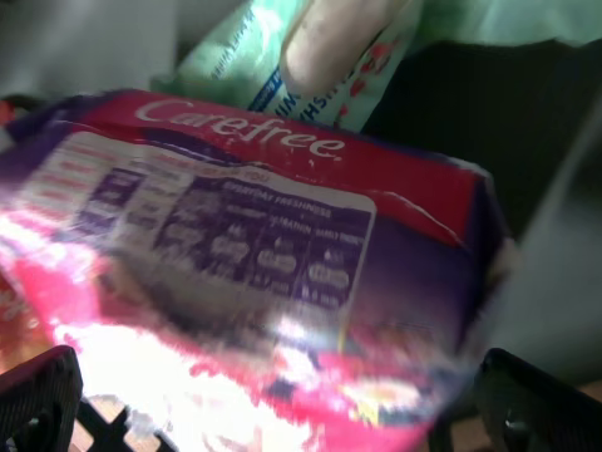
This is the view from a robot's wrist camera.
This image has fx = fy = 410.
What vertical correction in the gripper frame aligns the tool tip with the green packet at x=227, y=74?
up by 6.0 centimetres
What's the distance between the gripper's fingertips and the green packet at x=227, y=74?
7.9 centimetres
